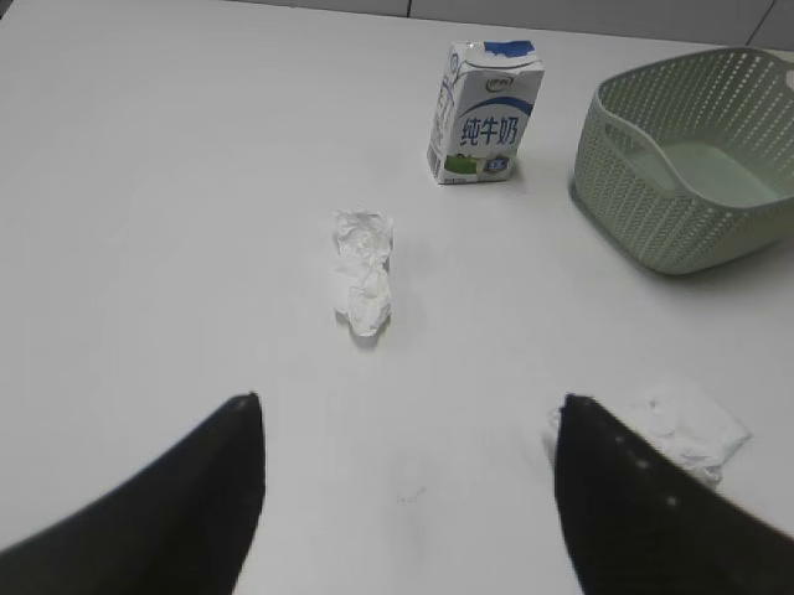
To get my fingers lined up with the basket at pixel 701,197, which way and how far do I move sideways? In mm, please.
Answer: 189 mm right.
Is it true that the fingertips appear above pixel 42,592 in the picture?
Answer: Yes.
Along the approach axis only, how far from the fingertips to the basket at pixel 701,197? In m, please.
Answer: 0.282 m.
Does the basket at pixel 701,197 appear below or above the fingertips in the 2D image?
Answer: Above.
